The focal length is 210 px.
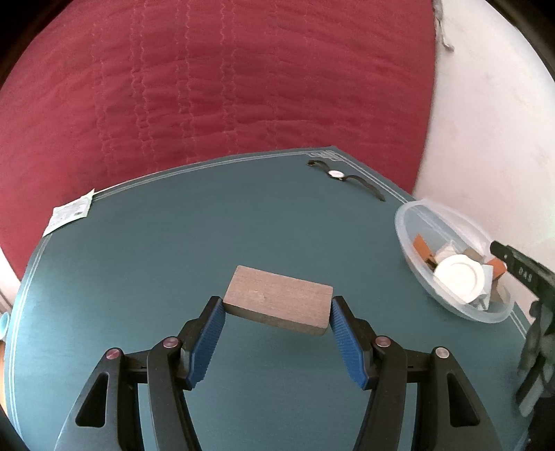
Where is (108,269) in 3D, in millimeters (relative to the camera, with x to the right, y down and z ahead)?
(-217, 32, 207)

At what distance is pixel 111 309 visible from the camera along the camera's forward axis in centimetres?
16.9

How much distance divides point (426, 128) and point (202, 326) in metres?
0.973

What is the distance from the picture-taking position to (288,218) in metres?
0.290

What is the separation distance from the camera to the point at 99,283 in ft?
0.625

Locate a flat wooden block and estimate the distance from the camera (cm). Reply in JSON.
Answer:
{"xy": [278, 300], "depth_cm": 11.4}

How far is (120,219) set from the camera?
284 millimetres

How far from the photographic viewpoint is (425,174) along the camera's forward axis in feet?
2.478

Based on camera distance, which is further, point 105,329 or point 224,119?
point 224,119

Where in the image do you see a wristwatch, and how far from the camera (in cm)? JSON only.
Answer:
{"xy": [335, 173], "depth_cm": 39.2}

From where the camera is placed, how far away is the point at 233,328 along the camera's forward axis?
6.81 inches

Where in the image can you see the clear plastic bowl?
[409,222]

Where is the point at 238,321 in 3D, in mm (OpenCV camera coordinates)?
(-36, 68, 178)

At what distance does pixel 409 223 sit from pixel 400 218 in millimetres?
41

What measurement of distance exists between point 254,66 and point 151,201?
14.21 inches

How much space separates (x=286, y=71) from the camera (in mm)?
380

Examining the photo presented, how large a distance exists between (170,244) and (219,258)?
0.238 feet

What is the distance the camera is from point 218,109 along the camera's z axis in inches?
15.52

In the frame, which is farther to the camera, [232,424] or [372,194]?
[372,194]

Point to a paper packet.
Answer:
(69, 212)

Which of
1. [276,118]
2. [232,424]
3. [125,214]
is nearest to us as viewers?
[232,424]

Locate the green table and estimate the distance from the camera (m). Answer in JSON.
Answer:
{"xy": [173, 226], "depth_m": 0.273}
